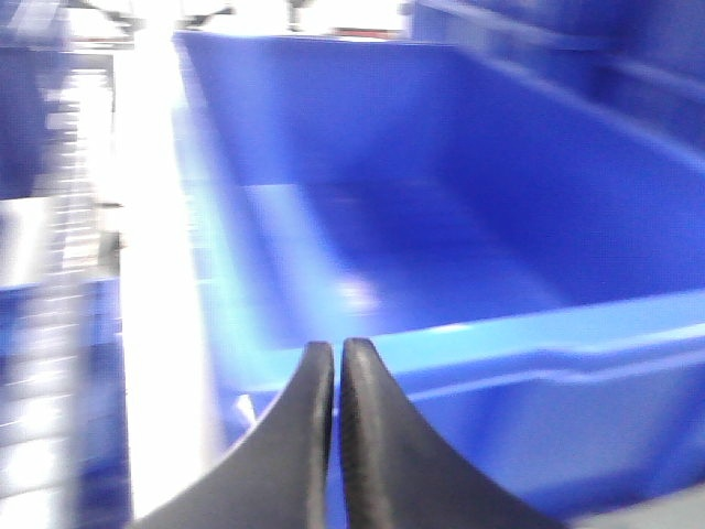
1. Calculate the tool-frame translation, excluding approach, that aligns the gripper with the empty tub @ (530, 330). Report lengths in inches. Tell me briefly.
Move 2.6 inches to the right and 1.1 inches down.
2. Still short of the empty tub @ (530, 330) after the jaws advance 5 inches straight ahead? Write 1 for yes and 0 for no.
0
